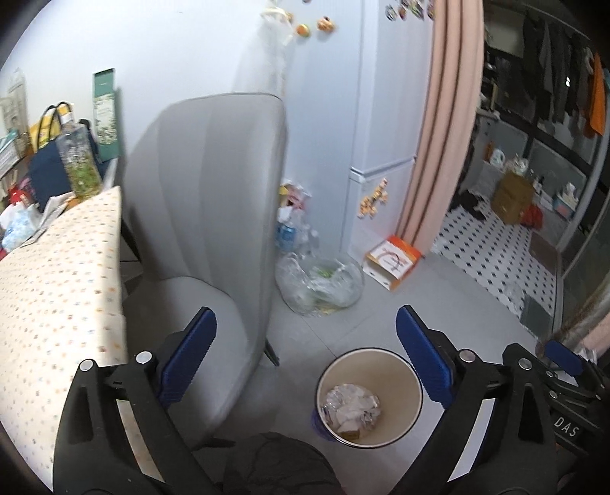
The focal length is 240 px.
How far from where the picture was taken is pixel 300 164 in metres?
1.028

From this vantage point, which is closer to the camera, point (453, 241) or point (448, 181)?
point (448, 181)

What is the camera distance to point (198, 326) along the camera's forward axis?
0.090 meters

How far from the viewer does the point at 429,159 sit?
0.942m

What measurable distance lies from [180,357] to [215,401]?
426 millimetres

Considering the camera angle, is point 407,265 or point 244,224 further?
point 407,265

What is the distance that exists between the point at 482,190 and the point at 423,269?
1.747 m

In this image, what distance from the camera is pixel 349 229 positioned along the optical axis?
960 millimetres

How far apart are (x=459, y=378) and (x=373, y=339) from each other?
96.6cm

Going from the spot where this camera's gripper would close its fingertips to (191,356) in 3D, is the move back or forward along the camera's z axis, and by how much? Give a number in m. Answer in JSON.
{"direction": "back", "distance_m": 0.051}

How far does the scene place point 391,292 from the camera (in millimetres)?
1107

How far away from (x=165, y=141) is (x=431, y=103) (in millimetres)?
1032

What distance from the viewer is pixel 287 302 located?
3.319ft

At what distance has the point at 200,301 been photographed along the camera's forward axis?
549 millimetres

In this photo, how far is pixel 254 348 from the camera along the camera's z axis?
45.8 centimetres

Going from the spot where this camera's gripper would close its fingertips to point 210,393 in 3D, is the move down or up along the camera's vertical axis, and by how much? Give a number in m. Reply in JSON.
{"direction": "down", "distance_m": 0.271}

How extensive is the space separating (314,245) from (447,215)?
1296mm

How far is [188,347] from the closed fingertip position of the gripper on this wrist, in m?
0.070

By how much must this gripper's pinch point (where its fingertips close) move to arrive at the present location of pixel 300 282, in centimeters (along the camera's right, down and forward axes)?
(-1.4, 11.6, 78.0)

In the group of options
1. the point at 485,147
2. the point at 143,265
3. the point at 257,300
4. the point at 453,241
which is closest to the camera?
the point at 257,300

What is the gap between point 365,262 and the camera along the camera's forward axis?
3.909 feet

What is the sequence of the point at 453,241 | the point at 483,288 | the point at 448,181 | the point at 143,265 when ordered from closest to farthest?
the point at 143,265 → the point at 448,181 → the point at 483,288 → the point at 453,241

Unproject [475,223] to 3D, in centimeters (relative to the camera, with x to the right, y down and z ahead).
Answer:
(146.6, -17.3, 162.7)

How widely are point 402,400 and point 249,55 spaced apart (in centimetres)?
132.5

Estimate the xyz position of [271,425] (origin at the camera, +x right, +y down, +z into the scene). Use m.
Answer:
(-0.119, 0.658, 0.653)

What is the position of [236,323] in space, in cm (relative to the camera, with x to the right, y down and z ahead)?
(-15.9, 18.5, 51.0)

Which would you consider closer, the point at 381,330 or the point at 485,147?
the point at 381,330
